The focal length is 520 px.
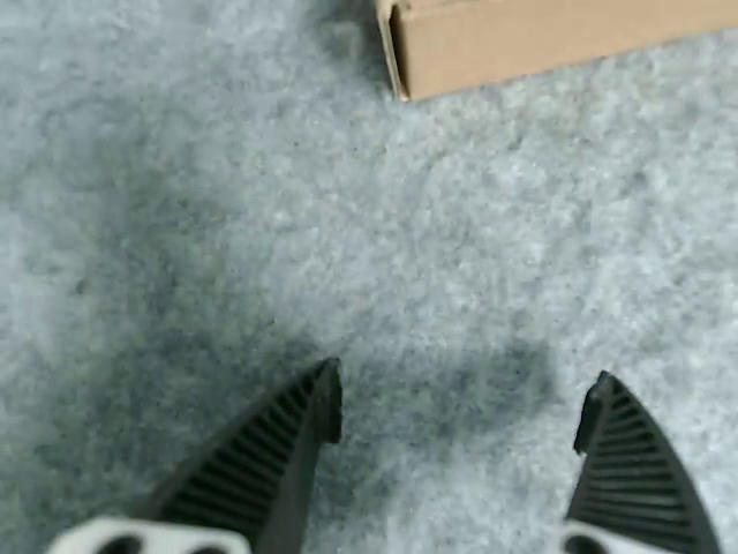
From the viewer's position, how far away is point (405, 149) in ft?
0.47

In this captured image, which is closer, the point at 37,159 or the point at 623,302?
the point at 623,302

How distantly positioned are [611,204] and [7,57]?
0.19 m

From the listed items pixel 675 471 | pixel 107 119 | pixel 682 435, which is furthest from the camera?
pixel 107 119

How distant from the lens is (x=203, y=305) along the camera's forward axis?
14.4cm

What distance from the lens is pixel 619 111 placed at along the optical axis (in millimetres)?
140

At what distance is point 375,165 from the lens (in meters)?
0.14

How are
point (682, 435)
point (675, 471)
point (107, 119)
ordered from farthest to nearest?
point (107, 119) > point (682, 435) > point (675, 471)

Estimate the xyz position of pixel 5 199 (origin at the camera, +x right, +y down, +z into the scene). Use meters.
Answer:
(-0.112, -0.023, 0.155)

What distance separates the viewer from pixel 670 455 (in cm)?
8.9

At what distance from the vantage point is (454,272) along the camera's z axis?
13.8 cm

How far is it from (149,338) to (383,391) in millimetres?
66

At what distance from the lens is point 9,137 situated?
15.8cm

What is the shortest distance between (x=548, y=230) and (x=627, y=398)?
0.162 ft

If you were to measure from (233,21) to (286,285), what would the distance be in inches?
3.22

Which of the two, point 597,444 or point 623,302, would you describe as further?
point 623,302

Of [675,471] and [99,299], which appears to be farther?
[99,299]

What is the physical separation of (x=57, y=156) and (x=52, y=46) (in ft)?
0.12

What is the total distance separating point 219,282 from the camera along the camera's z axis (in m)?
0.14

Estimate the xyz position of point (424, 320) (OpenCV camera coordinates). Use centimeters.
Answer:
(1.1, 1.1, 13.7)

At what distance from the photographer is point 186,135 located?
5.98 inches

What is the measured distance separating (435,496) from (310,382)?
46mm

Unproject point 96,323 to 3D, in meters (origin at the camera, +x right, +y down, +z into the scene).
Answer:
(-0.080, 0.013, 0.146)
